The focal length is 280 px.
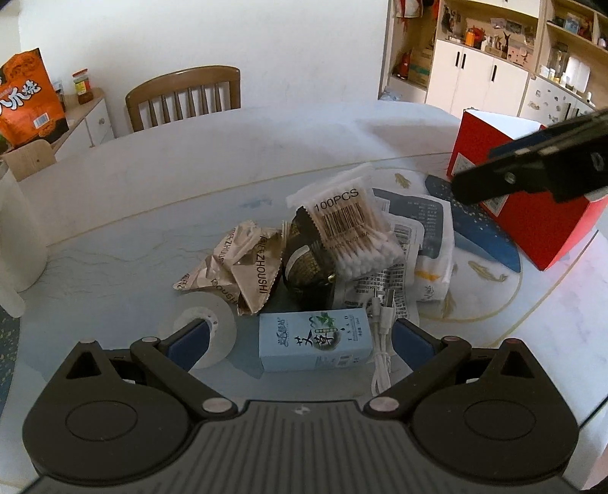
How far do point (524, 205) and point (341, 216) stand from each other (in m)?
0.24

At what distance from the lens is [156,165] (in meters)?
0.39

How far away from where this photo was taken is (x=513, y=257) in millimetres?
275

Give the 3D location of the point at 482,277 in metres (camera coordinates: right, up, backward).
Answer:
(0.193, -0.022, -0.258)

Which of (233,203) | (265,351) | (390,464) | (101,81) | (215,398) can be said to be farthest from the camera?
(101,81)

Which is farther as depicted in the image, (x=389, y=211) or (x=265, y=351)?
(x=389, y=211)

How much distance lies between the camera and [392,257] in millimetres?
187

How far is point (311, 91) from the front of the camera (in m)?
1.20

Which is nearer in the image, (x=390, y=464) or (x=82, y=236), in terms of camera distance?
(x=390, y=464)

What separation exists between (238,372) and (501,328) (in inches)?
9.47

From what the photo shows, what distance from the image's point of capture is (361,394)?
180 millimetres

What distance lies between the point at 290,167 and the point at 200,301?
0.794 ft

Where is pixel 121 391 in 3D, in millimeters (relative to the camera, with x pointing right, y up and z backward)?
(-47, -35, -56)

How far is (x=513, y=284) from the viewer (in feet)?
0.82

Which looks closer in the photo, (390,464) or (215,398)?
(390,464)

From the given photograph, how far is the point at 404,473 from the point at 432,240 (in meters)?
0.20

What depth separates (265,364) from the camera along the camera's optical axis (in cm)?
17.9

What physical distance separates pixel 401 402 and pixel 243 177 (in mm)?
356

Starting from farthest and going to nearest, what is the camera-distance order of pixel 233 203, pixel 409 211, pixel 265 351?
pixel 233 203, pixel 409 211, pixel 265 351

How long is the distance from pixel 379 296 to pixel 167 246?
21.5 cm

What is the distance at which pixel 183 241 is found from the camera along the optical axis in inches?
11.06

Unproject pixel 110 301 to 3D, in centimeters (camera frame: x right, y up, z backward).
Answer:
(-18.2, -4.3, -22.3)

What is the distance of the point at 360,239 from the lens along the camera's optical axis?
0.19m
